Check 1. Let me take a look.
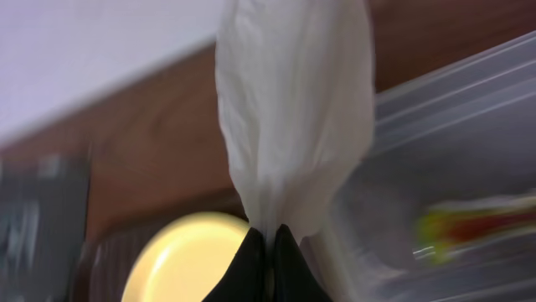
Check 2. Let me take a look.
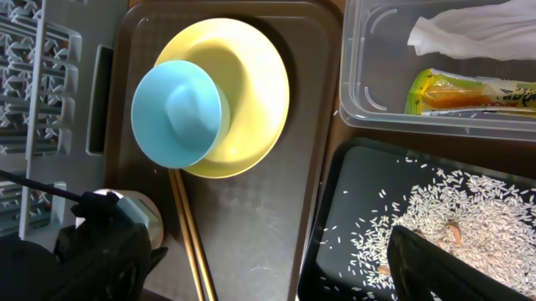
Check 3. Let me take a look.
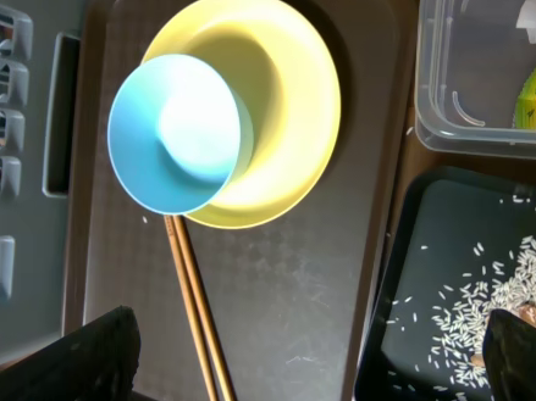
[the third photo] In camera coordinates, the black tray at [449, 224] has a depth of 27.2cm.
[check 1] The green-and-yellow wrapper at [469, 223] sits 22.3cm from the camera.
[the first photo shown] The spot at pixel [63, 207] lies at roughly 34.6cm from the camera.
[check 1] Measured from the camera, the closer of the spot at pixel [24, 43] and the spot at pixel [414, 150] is the spot at pixel [414, 150].
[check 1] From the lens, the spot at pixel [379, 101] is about 28.5cm away.
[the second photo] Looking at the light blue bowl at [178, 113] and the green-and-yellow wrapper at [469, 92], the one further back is the light blue bowl.
